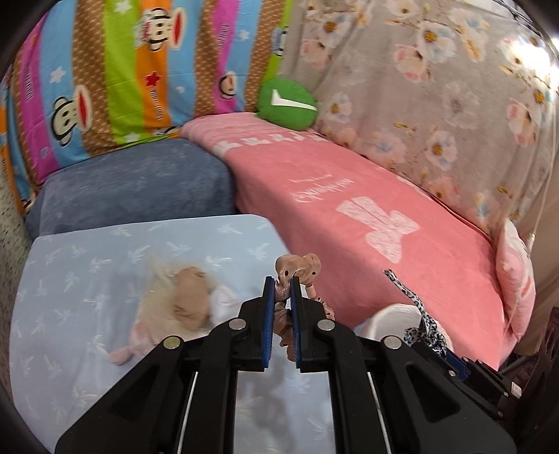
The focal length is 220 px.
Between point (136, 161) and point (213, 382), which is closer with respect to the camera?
point (213, 382)

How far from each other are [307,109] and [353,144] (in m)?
0.324

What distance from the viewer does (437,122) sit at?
671 millimetres

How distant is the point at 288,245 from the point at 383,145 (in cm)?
73.6

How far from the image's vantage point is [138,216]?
51.4 centimetres

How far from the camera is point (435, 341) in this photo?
133 mm

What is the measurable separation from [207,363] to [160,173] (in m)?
0.711

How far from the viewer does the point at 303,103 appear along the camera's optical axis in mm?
1066

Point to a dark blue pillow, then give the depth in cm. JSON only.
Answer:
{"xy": [140, 189], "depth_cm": 52.4}

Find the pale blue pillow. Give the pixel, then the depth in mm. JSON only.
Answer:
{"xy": [105, 272], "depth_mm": 293}

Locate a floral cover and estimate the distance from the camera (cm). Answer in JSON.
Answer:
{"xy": [437, 87], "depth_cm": 59.4}

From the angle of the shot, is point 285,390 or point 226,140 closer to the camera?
point 285,390

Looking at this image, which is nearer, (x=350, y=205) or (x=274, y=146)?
(x=350, y=205)

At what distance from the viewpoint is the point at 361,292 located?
1.535 ft

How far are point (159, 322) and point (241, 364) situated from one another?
0.704ft

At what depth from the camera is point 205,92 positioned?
2.584 ft

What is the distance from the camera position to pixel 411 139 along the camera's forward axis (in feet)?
2.643

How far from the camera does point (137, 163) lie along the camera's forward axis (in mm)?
628

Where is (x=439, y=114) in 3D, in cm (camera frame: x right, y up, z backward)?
(66.9, 49.3, -64.6)

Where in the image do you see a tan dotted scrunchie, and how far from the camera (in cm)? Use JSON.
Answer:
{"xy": [297, 267], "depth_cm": 13.5}

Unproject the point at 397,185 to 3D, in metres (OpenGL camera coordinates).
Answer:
(0.488, 0.184, -0.821)
